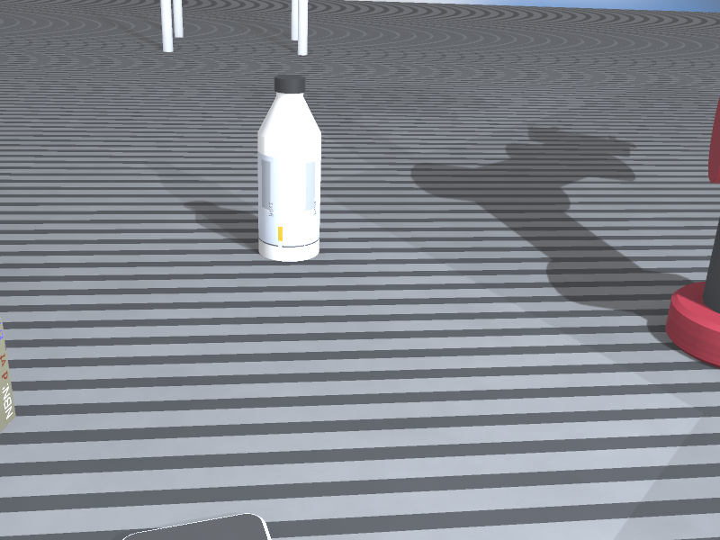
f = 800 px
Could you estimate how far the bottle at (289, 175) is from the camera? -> ~76.4 centimeters
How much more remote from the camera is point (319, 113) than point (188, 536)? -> ~109.4 centimeters
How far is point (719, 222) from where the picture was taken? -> ~63.5 centimeters
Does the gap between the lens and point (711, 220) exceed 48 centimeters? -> yes
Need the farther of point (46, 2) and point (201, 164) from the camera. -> point (46, 2)
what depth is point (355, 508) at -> ~45.1 centimeters
